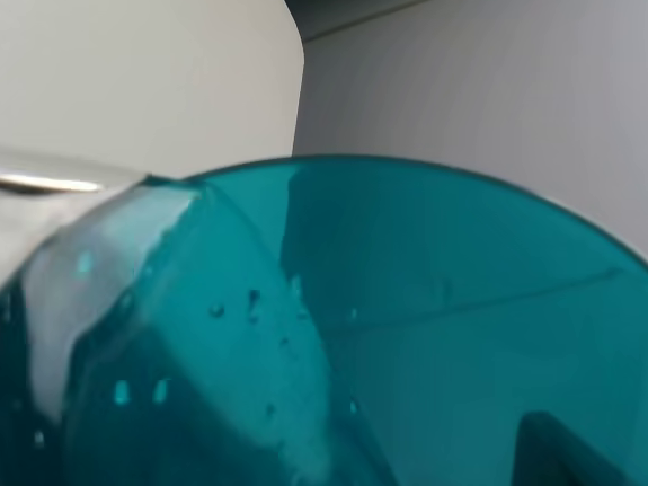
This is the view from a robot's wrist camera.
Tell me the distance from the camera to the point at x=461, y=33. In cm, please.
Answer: Approx. 56.6 centimeters
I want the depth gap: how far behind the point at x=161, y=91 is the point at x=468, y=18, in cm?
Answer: Approx. 21.4 centimeters
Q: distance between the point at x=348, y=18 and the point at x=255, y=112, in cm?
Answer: Approx. 20.9 centimeters
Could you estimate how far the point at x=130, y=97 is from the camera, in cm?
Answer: Approx. 32.9 centimeters
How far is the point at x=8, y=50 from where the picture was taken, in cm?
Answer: Approx. 26.2 centimeters
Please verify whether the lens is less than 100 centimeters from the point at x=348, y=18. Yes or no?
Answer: Yes
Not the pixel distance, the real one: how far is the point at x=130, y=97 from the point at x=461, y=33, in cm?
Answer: Approx. 32.9 centimeters
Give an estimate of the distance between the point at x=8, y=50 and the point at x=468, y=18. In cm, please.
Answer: Approx. 40.2 centimeters
